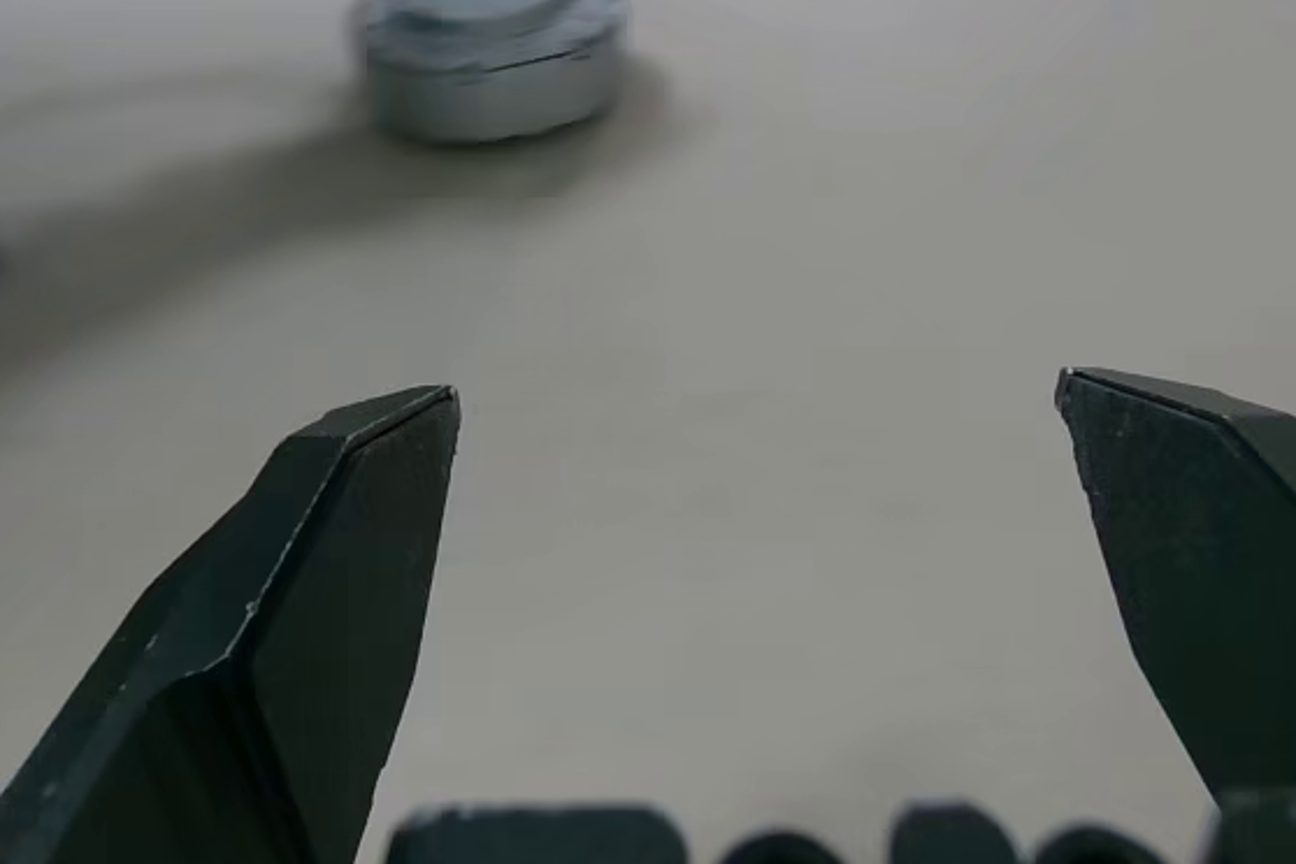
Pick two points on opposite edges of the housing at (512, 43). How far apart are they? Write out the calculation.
Real size ≈ 9.8 cm
Edge pixels: (358, 63), (626, 30)
Size in the image = √((626 - 358)² + (63 - 30)²) = 270 px
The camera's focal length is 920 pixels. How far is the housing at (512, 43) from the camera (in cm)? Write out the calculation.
Depth = focal length · real size / size in the image = 920 · 9.8 / 270 = 33.4 cm
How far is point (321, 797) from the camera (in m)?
0.07
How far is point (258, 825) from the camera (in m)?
0.06
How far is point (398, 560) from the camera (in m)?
0.08
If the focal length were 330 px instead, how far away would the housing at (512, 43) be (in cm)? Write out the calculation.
Depth = focal length · real size / size in the image = 330 · 9.8 / 270 = 12.0 cm
